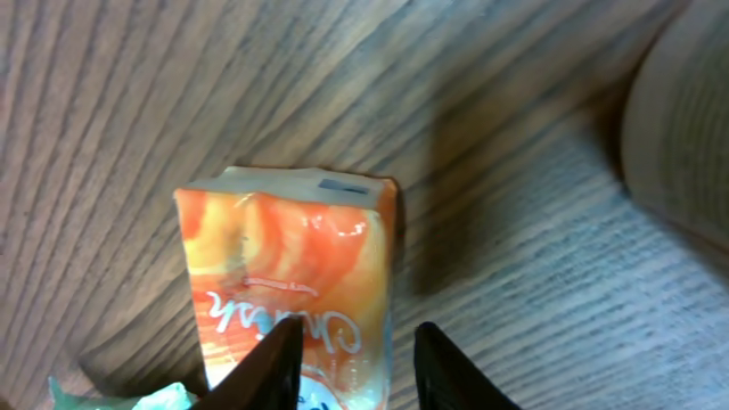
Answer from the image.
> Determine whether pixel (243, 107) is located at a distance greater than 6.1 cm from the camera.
Yes
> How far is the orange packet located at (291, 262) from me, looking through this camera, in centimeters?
8.7 cm
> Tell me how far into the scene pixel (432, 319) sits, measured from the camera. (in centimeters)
11.1 cm
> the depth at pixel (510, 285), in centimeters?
10.1 cm
